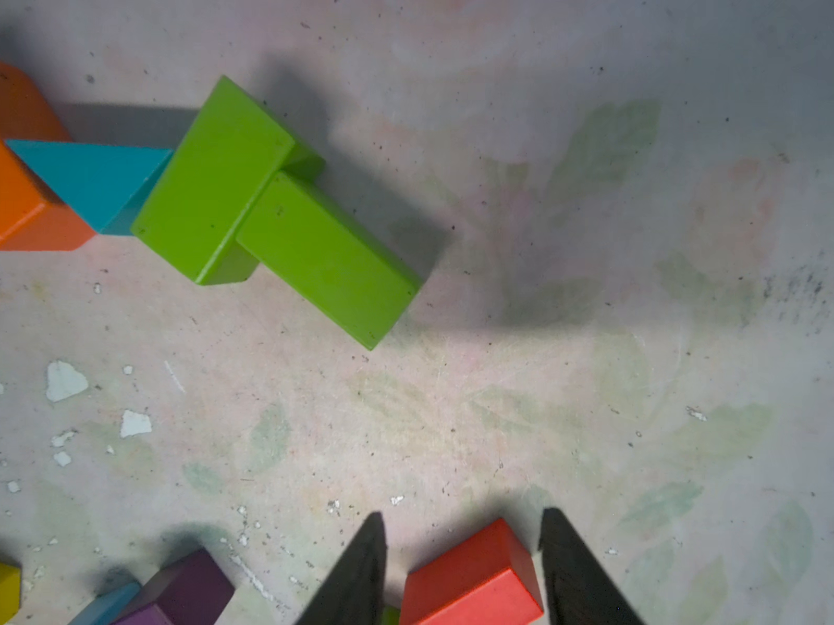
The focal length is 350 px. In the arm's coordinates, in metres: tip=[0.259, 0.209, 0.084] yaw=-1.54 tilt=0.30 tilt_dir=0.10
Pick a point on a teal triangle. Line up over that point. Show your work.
Teal triangle: pixel (102, 178)
Where the gripper would land: (458, 405)
Error right in the picture ~ -0.123 m
Error up in the picture ~ 0.089 m
Picture right, in the arm's axes = (cos(yaw), sin(yaw)) = (cos(-1.54), sin(-1.54)) = (0.031, -1.000)
Picture up, in the arm's axes = (-sin(yaw), cos(yaw)) = (1.000, 0.031)
Move = error right * picture right + error up * picture up = -0.123 * (0.031, -1.000) + 0.089 * (1.000, 0.031) = (0.085, 0.126) m
New position = tip + move = (0.259, 0.209) + (0.085, 0.126) = (0.344, 0.335) m
Length of the move = sqrt(0.085**2 + 0.126**2) = 0.152 m
Lined up before the move (within 0.02 m)? 0.152 >= 0.02, so no
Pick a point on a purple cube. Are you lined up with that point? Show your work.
Purple cube: pixel (185, 595)
Where the gripper would land: (458, 405)
Error right in the picture ~ -0.127 m
Error up in the picture ~ -0.081 m
Picture right, in the arm's axes = (cos(yaw), sin(yaw)) = (cos(-1.54), sin(-1.54)) = (0.031, -1.000)
Picture up, in the arm's axes = (-sin(yaw), cos(yaw)) = (1.000, 0.031)
Move = error right * picture right + error up * picture up = -0.127 * (0.031, -1.000) + (-0.081) * (1.000, 0.031) = (-0.085, 0.124) m
New position = tip + move = (0.259, 0.209) + (-0.085, 0.124) = (0.174, 0.333) m
Length of the move = sqrt((-0.085)**2 + 0.124**2) = 0.150 m
Lined up (within 0.02 m)? 0.150 >= 0.02, so no
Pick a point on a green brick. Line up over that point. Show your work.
Green brick: pixel (303, 237)
Where the gripper would land: (458, 405)
Error right in the picture ~ -0.056 m
Error up in the picture ~ 0.071 m
Picture right, in the arm's axes = (cos(yaw), sin(yaw)) = (cos(-1.54), sin(-1.54)) = (0.031, -1.000)
Picture up, in the arm's axes = (-sin(yaw), cos(yaw)) = (1.000, 0.031)
Move = error right * picture right + error up * picture up = -0.056 * (0.031, -1.000) + 0.071 * (1.000, 0.031) = (0.069, 0.058) m
New position = tip + move = (0.259, 0.209) + (0.069, 0.058) = (0.328, 0.267) m
Length of the move = sqrt(0.069**2 + 0.058**2) = 0.090 m
Lined up before the move (within 0.02 m)? 0.090 >= 0.02, so no
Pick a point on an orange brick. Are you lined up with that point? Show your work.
Orange brick: pixel (477, 587)
Where the gripper would land: (458, 405)
Error right in the picture ~ 0.009 m
Error up in the picture ~ -0.066 m
Picture right, in the arm's axes = (cos(yaw), sin(yaw)) = (cos(-1.54), sin(-1.54)) = (0.031, -1.000)
Picture up, in the arm's axes = (-sin(yaw), cos(yaw)) = (1.000, 0.031)
Move = error right * picture right + error up * picture up = 0.009 * (0.031, -1.000) + (-0.066) * (1.000, 0.031) = (-0.066, -0.011) m
New position = tip + move = (0.259, 0.209) + (-0.066, -0.011) = (0.193, 0.198) m
Length of the move = sqrt((-0.066)**2 + (-0.011)**2) = 0.067 m
Lined up (within 0.02 m)? 0.067 >= 0.02, so no
